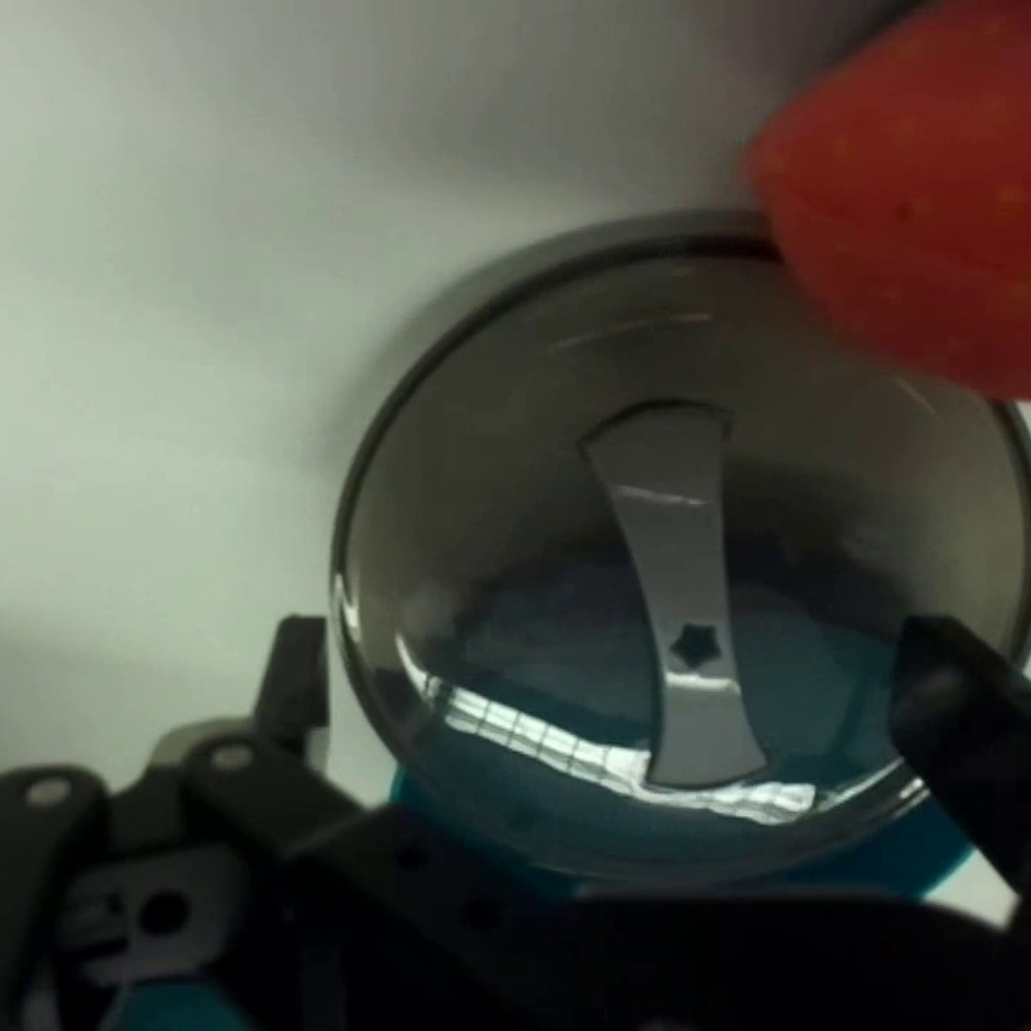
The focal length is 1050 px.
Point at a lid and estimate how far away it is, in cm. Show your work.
Location: (662, 510)
Endpoints: (397, 392), (885, 716)
Size in pixels = √((885 − 397)² + (716 − 392)²) = 586 px
True size ≈ 9.2 cm
Distance from the camera = focal length × true size / size in pixels = 1050 × 9.2 / 586 = 16.5 cm
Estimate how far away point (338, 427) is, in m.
0.18
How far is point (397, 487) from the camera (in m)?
0.16
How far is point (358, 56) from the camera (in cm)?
13.9
